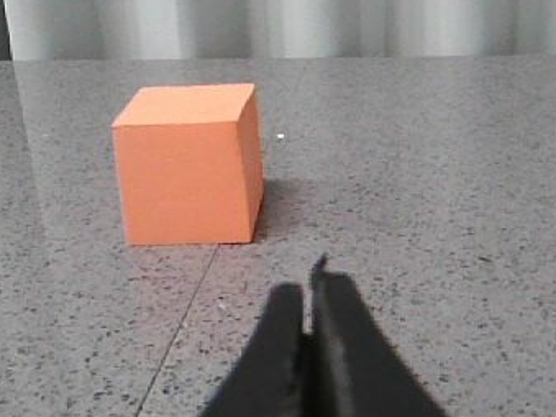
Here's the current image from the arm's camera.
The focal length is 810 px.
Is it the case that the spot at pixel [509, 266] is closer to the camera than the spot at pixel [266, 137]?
yes
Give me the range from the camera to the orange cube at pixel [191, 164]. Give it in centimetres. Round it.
37
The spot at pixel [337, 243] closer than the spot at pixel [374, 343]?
no
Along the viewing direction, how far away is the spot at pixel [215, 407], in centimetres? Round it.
8
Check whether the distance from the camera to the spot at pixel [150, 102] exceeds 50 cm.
no
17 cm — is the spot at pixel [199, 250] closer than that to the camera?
no
